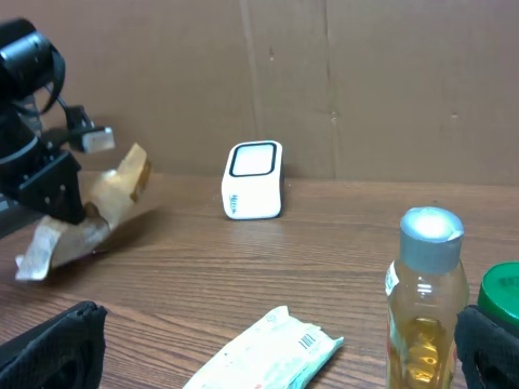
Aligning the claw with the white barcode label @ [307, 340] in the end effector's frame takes 1 centimeter right and 16 centimeters down.
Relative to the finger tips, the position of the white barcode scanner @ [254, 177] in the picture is higher.
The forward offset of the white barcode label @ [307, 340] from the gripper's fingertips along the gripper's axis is 14 centimeters.
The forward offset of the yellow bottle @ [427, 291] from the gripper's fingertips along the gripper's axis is 7 centimeters.
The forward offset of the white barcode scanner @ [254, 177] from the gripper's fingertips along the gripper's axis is 42 centimeters.
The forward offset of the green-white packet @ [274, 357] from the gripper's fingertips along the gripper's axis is 13 centimeters.
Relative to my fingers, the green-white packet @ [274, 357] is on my left.
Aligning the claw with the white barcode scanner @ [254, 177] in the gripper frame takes 5 centimeters left and 13 centimeters down.
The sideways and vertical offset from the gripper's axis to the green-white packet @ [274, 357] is 1 centimeter left and 16 centimeters down.
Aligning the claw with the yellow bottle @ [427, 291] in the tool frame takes 7 centimeters right and 5 centimeters down.
